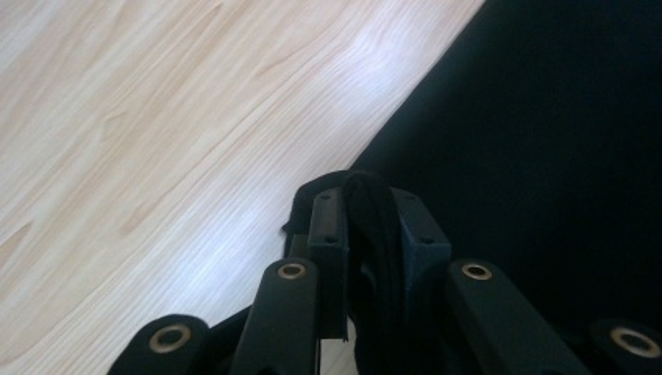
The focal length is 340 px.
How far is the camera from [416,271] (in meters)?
0.073

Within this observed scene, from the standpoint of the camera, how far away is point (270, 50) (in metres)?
0.204

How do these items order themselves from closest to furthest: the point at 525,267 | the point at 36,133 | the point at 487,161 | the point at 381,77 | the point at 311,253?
the point at 311,253 → the point at 525,267 → the point at 487,161 → the point at 381,77 → the point at 36,133

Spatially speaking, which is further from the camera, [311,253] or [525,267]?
[525,267]

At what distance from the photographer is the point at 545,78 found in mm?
168

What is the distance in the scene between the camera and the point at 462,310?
60 mm

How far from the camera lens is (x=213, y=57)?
0.691 feet

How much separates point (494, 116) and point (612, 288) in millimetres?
88

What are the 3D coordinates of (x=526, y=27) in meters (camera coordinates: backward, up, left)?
(-0.176, 0.084, -0.104)

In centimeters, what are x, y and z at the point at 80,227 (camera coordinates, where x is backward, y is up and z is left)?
(-19.6, -2.4, 14.5)

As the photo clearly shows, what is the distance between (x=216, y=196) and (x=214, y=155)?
0.079 ft

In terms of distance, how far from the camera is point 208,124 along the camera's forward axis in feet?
0.651

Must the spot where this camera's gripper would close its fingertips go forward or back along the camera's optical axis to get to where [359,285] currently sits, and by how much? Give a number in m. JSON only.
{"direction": "back", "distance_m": 0.027}

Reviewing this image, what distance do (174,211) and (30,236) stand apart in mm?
94

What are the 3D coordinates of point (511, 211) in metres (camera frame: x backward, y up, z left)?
(-0.151, -0.011, -0.082)

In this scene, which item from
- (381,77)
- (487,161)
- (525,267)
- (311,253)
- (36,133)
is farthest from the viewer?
(36,133)

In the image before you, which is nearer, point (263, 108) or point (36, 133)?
point (263, 108)

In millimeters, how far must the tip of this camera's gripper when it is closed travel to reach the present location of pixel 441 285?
44

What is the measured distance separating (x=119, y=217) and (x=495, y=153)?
8.12 inches

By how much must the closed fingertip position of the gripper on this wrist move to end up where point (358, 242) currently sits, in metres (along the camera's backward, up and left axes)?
(0.024, -0.008, 0.003)

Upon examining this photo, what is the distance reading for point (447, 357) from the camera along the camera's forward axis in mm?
68

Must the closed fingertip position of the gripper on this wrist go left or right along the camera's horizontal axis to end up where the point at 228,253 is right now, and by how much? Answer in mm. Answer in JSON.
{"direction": "left", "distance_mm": 63}

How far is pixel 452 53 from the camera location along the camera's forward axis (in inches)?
7.16

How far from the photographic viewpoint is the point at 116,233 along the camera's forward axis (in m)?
0.191

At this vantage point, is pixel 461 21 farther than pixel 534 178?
Yes

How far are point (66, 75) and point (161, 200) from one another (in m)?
0.124

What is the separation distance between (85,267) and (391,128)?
18.6 centimetres
